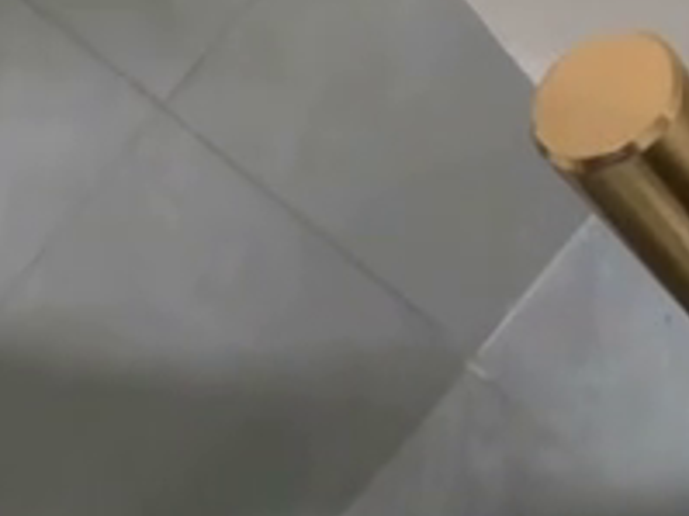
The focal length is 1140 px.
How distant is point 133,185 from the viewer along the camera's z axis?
666 mm

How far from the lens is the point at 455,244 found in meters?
0.81

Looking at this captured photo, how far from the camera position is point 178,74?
0.64 metres

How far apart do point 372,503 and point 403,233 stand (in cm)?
25.6

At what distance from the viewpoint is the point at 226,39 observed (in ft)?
2.09

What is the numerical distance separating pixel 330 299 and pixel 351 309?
0.02 meters

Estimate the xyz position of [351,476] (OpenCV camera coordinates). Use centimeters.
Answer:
(0.5, 16.9, 90.2)

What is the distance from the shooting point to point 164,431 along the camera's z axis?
79.2cm

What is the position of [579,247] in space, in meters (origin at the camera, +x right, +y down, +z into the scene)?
(0.175, -0.009, 0.860)

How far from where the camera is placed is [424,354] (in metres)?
0.86

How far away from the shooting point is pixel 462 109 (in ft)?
2.42

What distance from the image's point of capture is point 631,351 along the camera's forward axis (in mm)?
874

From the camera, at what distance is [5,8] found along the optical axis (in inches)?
22.44

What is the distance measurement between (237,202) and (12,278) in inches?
5.63

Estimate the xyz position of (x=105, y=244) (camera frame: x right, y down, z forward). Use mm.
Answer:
(-144, -9, 683)

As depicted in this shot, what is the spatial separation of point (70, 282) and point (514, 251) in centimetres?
32.6

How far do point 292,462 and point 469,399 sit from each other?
5.94 inches

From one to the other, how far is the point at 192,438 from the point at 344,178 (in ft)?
0.73
